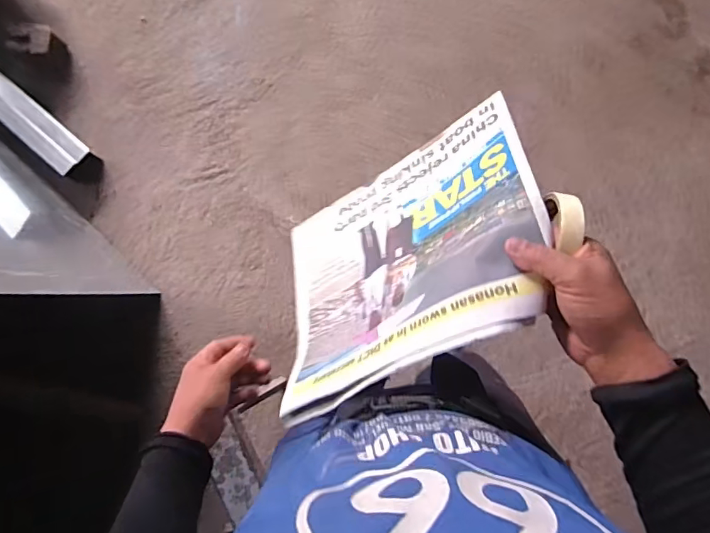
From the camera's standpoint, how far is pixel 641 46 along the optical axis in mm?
1449

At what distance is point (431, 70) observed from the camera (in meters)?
1.482

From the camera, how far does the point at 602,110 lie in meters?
1.425

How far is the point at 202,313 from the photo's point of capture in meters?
1.417

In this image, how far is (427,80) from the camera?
1473 mm

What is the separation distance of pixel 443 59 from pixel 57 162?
1.188 m

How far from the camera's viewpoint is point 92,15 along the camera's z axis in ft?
5.247

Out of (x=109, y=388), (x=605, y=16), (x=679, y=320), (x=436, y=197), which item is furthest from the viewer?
(x=605, y=16)

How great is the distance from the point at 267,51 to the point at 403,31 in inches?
16.65

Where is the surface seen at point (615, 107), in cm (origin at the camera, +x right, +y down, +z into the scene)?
(75.5, -46.0, 142.9)

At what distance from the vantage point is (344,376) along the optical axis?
47.2 cm

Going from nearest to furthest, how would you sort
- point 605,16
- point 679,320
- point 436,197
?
point 436,197 → point 679,320 → point 605,16

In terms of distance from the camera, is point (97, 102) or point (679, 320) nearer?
point (679, 320)

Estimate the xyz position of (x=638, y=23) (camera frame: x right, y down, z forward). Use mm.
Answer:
(842, -720, 1463)

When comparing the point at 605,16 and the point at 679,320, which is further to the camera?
the point at 605,16

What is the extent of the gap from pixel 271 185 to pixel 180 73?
48.1 cm

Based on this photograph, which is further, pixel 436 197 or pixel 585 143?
pixel 585 143

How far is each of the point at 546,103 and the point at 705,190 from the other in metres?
0.503

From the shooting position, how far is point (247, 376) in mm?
612

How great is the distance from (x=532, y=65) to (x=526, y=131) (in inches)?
8.71

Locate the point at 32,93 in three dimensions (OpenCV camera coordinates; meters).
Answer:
(-1.002, -0.539, 1.534)

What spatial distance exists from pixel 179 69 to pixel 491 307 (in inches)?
58.25

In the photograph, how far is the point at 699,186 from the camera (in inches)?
54.68
